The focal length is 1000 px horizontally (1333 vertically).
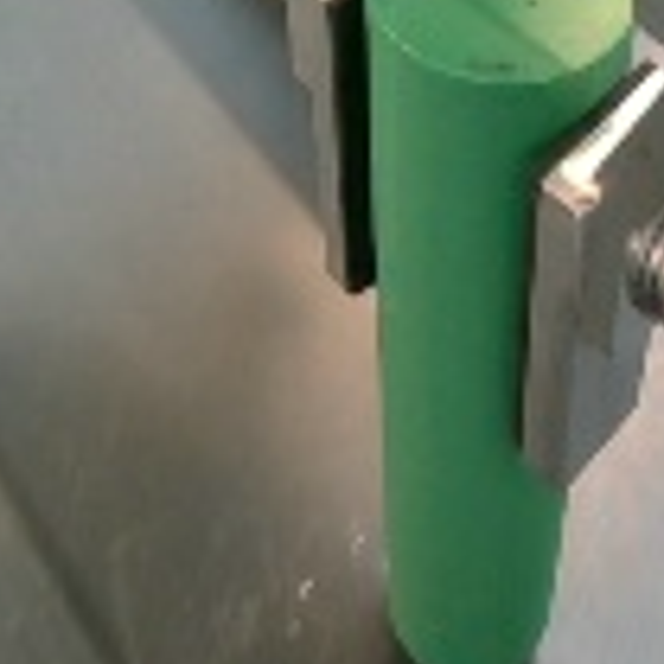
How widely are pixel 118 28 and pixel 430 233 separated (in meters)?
0.20

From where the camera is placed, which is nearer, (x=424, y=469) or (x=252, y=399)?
(x=424, y=469)

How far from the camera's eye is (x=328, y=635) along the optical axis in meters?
0.20

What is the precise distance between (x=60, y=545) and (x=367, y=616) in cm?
6.6

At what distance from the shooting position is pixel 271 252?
25.5 cm

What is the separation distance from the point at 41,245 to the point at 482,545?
0.468 ft

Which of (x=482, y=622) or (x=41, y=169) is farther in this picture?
(x=41, y=169)

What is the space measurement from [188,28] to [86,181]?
5.2 centimetres

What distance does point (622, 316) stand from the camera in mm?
122

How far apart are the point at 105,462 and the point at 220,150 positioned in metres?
0.08

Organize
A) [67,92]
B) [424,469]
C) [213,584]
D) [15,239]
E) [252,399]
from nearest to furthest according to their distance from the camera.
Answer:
[424,469], [213,584], [252,399], [15,239], [67,92]

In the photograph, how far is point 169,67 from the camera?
11.48 inches

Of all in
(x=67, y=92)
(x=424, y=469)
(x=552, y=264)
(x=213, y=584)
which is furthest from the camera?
(x=67, y=92)

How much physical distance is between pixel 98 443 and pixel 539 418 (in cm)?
12.3

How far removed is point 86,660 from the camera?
0.601 feet

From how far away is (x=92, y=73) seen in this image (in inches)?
11.47

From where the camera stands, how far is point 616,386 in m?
0.13

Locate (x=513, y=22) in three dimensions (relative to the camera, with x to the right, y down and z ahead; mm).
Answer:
(22, -27, 120)

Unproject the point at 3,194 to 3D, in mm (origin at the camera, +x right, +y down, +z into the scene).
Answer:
(-83, -25, 268)

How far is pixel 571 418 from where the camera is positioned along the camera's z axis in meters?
0.13

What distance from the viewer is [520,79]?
0.12 m

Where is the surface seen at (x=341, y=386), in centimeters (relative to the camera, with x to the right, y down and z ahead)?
(0.3, 1.0, 23.2)

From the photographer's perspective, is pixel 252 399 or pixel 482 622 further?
pixel 252 399
